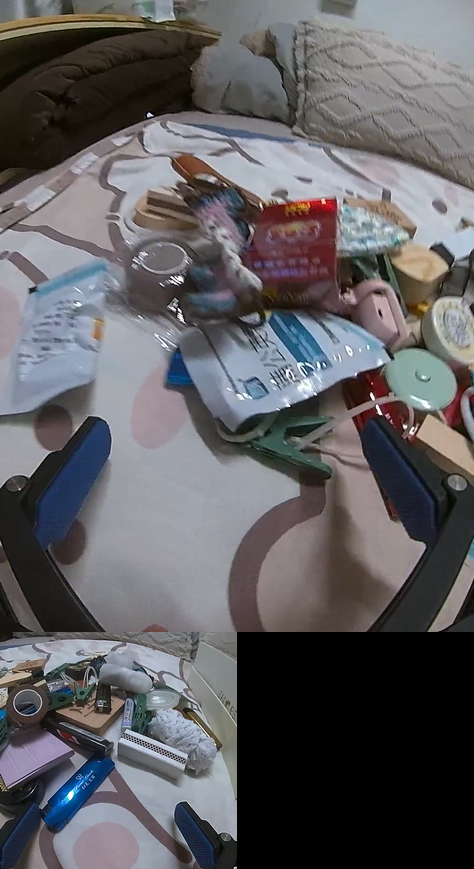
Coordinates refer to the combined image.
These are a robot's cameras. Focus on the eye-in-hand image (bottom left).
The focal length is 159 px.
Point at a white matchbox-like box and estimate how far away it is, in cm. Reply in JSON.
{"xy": [151, 753], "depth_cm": 13.4}
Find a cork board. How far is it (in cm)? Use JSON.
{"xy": [92, 712], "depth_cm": 17.8}
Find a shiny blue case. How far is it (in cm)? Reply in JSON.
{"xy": [78, 789], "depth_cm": 11.9}
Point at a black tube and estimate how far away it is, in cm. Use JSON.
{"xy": [78, 736], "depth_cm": 14.4}
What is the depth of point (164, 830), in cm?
11.0
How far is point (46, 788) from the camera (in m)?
0.126
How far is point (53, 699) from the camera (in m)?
0.164
